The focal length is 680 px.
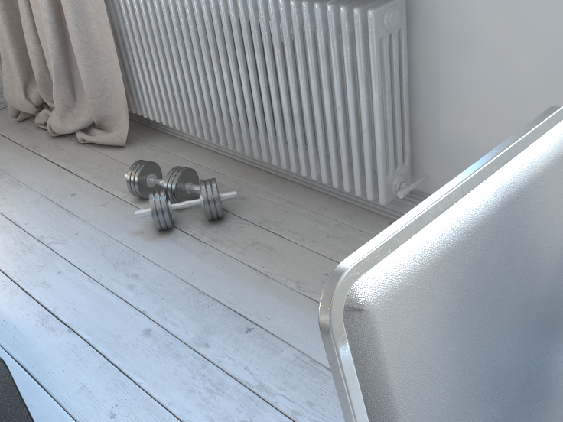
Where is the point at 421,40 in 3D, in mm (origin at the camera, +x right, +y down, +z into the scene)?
(353, -428, 1724)

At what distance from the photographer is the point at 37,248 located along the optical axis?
2.15 meters

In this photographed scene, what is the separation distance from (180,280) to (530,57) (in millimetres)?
1063

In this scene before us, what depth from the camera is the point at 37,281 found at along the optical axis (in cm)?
199

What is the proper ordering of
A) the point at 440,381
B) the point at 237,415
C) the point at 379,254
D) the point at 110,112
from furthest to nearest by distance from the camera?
the point at 110,112
the point at 237,415
the point at 440,381
the point at 379,254

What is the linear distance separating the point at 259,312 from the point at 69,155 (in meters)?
1.35

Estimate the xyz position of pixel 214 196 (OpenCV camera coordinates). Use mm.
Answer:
(-206, -46, 2079)

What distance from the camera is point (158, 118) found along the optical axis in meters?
2.59

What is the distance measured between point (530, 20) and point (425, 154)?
19.3 inches

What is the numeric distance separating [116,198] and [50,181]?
13.8 inches

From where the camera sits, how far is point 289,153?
2.09 metres

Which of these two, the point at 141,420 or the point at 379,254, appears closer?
the point at 379,254

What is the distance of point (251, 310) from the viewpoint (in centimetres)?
175

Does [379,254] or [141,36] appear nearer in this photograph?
[379,254]

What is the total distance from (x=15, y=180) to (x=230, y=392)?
150 centimetres

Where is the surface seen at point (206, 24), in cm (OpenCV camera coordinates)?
(-23, -57, 209)

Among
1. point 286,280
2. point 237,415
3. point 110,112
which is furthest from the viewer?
point 110,112

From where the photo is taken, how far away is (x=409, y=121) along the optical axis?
1.87 m

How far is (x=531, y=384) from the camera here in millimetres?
724

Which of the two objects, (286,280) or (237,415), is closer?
(237,415)

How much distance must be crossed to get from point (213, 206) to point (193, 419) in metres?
0.78

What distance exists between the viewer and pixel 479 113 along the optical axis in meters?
1.70

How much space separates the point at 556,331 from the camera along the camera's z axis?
748mm
